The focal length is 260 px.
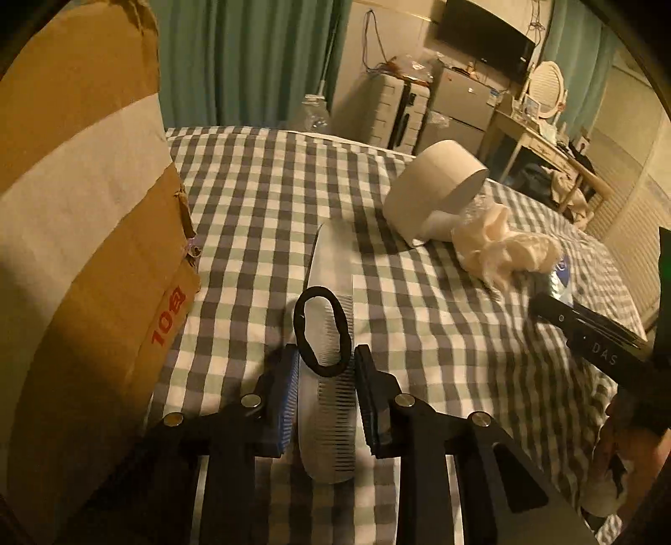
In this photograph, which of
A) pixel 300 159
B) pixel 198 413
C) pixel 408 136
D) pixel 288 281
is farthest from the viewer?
pixel 408 136

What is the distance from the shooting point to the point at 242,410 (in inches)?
2.82

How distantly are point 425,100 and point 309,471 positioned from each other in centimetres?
149.9

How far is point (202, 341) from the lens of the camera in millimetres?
119

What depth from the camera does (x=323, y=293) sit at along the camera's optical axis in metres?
0.136

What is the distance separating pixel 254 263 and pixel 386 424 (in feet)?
0.374

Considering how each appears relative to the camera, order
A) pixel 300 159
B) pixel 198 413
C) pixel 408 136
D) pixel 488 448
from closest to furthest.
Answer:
pixel 488 448, pixel 198 413, pixel 300 159, pixel 408 136

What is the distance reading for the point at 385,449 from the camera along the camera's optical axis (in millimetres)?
64

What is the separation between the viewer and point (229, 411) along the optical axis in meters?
0.070

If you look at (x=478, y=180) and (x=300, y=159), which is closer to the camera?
(x=478, y=180)

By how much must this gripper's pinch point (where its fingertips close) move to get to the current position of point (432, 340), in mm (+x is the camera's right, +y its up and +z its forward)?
(60, 4, 4)

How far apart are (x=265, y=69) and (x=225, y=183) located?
1.722 meters

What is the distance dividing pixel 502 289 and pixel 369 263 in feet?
0.331

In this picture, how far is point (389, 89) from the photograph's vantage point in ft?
3.269

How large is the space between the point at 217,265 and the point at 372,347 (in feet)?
0.327

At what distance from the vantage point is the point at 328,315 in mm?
134

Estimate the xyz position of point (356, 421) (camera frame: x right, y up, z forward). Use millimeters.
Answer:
(14, -62, 107)

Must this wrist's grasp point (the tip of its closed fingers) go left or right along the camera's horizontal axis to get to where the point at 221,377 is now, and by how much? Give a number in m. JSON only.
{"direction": "left", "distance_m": 0.050}

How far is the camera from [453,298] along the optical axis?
0.158 meters

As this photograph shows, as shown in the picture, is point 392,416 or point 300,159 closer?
point 392,416

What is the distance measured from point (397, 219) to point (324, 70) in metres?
1.721

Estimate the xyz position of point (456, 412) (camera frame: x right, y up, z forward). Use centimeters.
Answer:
(6.7, -6.5, 10.8)

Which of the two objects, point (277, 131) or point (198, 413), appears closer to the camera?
point (198, 413)

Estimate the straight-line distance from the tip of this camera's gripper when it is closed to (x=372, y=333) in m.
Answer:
0.027

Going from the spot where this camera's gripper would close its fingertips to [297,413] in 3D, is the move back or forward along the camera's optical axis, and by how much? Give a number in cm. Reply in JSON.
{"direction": "back", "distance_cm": 2.4}

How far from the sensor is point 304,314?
133mm

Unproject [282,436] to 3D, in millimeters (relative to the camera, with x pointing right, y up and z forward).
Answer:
(-13, -45, 67)
